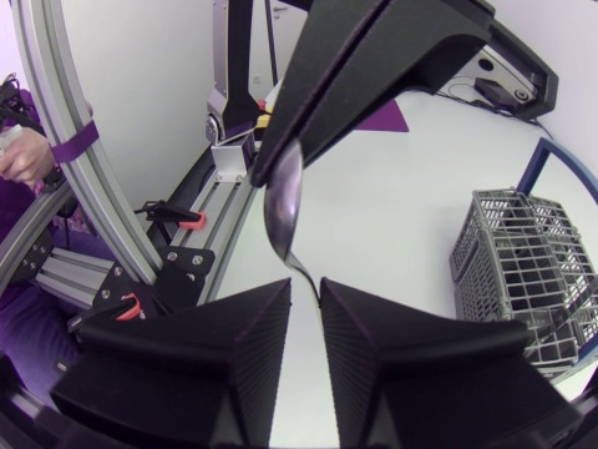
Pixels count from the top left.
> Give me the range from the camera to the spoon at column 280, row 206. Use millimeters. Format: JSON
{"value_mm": 73}
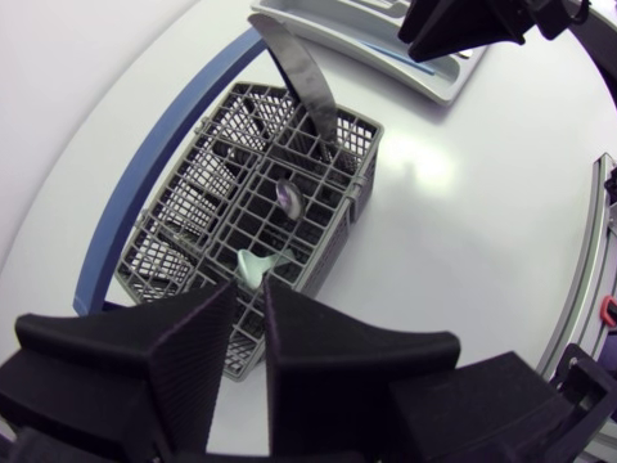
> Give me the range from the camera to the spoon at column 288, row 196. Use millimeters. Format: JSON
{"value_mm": 177}
